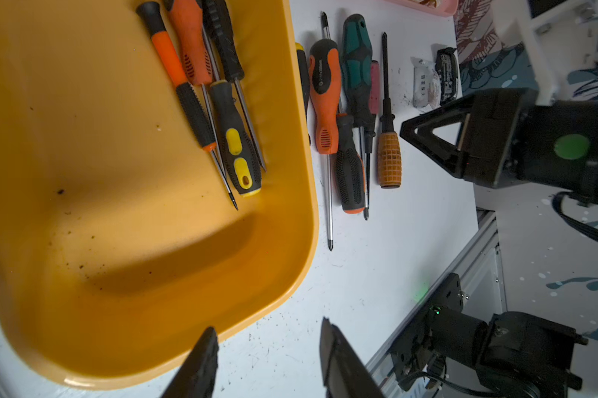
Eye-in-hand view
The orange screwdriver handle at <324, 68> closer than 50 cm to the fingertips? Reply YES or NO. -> YES
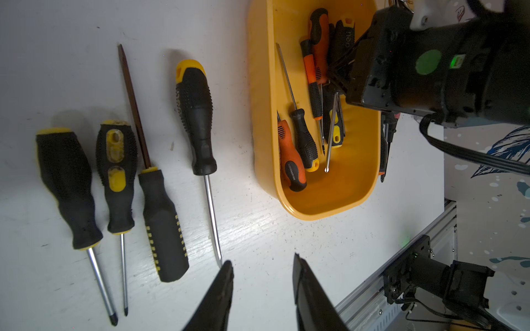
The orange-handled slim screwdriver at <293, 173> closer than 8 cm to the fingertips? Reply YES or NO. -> NO
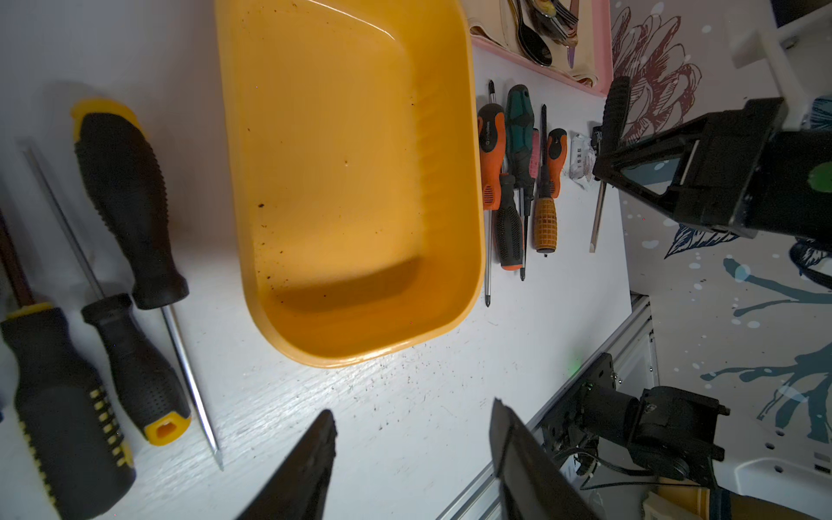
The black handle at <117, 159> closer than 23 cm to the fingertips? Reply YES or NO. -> YES
